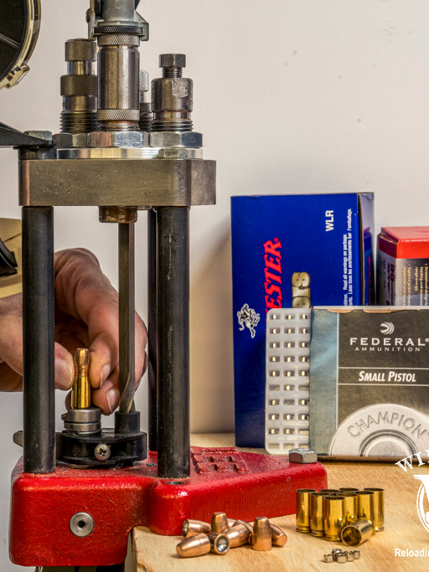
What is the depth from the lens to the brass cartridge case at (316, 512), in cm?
93.9
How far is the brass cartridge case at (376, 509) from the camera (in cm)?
94.7
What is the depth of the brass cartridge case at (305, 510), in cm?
94.4
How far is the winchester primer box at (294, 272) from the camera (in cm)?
117.4
